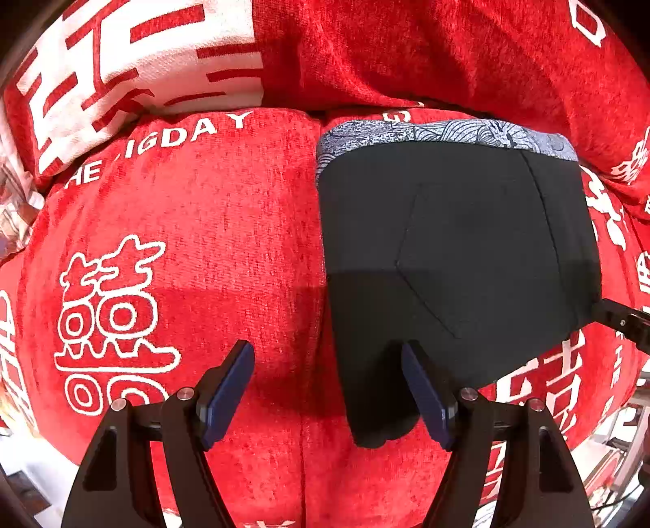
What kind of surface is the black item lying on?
Red fabric with white designs
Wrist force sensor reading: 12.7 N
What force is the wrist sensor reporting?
12.7 N
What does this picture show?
Dark gripper jaws reach over red fabric with white designs, on which lies a black piece of cloth with a patterned blue-grey band along its top edge.
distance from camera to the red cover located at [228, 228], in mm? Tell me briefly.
191mm.
